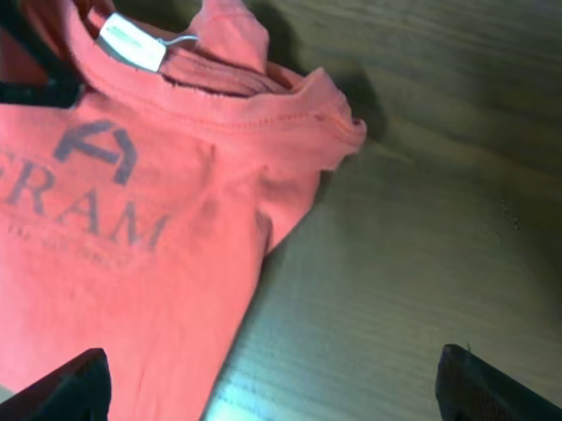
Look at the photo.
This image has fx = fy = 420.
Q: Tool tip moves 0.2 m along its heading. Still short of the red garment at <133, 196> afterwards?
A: No
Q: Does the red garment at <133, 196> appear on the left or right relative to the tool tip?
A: Left for the red garment at <133, 196>.
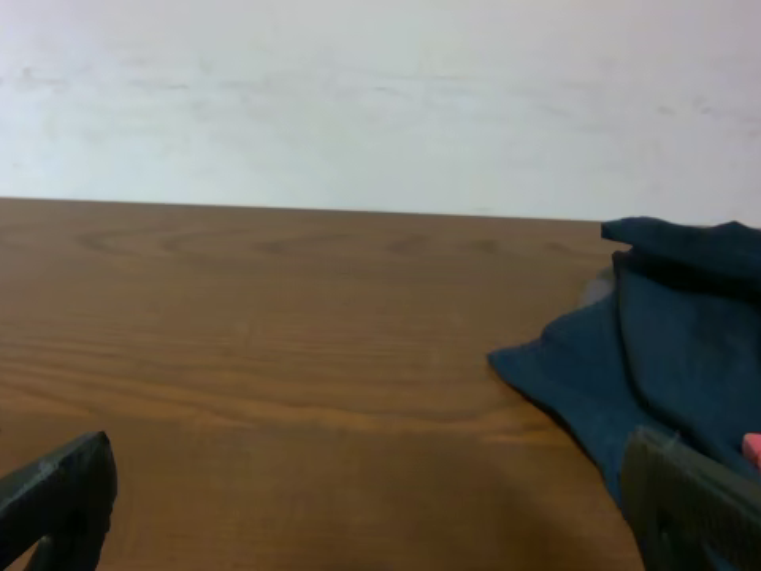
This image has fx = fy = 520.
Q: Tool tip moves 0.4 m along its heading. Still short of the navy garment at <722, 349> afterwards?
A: No
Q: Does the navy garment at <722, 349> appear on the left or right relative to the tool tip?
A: Right for the navy garment at <722, 349>.
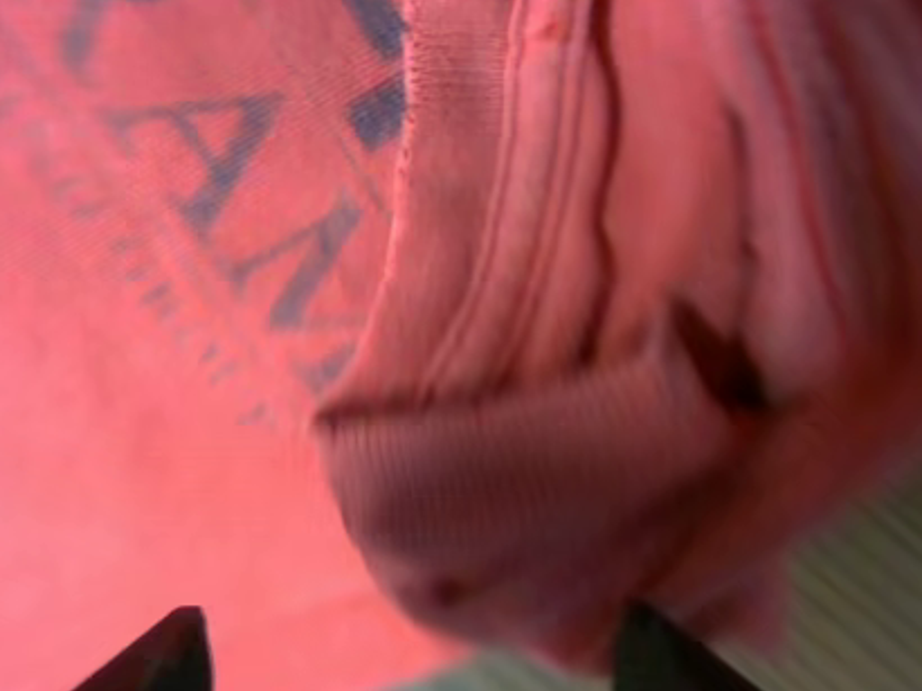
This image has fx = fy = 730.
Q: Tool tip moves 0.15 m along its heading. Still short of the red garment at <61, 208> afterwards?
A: No
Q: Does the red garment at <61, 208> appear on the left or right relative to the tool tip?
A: Left for the red garment at <61, 208>.
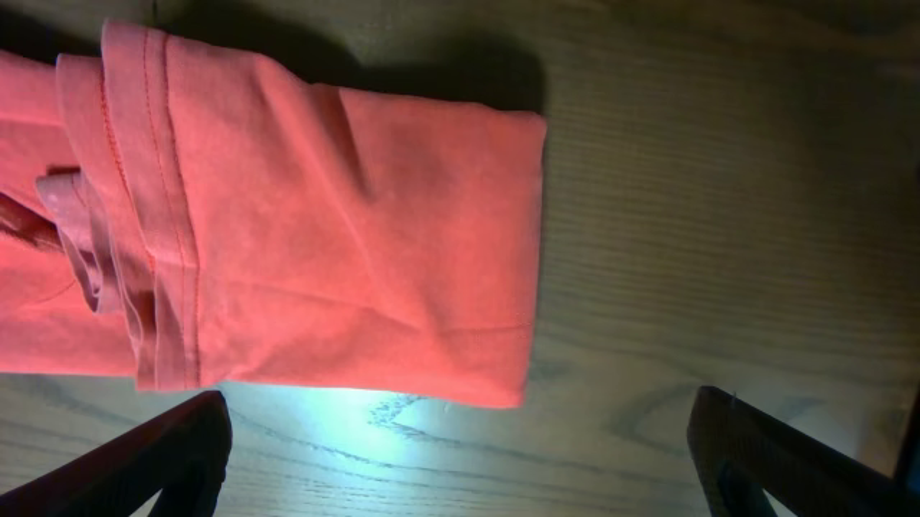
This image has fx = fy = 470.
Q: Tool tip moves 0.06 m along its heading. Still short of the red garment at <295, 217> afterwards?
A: Yes
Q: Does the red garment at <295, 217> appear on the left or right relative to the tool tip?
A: Left for the red garment at <295, 217>.
